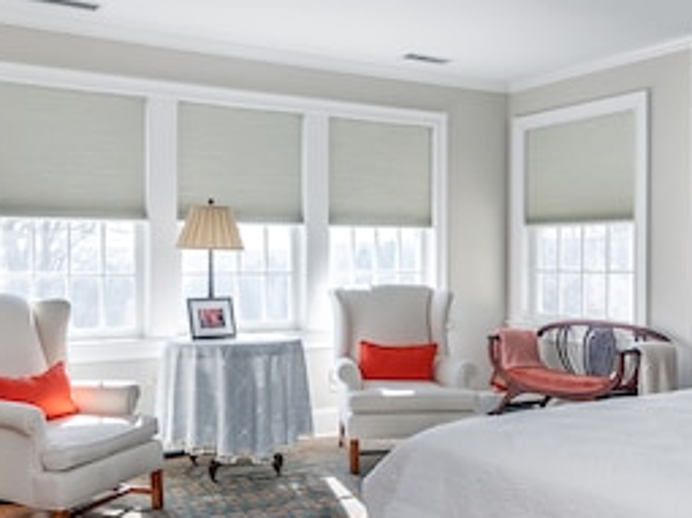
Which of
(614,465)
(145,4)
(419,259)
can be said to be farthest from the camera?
(419,259)

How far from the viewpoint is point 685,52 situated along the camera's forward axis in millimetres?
5306

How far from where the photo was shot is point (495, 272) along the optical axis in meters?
6.40

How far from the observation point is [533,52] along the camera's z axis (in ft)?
18.3

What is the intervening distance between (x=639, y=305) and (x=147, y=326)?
3.09m

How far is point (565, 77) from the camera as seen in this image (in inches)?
239

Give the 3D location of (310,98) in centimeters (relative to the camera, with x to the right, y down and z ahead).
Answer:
(-25, -103, 550)

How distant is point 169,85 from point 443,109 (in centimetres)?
214

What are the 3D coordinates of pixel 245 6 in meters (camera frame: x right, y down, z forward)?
(-0.55, -1.32, 4.44)

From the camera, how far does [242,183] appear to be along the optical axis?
17.1 feet

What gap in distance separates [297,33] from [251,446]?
241 cm

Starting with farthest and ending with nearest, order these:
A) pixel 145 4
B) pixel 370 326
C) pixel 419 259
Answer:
1. pixel 419 259
2. pixel 370 326
3. pixel 145 4

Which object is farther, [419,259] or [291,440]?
[419,259]

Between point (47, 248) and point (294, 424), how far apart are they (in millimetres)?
1693

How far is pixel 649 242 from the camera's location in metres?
5.49

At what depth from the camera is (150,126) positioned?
15.9ft

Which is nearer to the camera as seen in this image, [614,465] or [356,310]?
[614,465]

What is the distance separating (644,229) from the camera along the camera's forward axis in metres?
5.51

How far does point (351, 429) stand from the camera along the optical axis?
4569 millimetres

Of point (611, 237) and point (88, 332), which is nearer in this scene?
point (88, 332)

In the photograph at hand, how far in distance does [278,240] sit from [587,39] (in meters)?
2.22

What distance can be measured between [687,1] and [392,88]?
6.38 ft

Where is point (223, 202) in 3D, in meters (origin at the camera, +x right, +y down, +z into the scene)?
(-0.77, -0.35, 5.15)
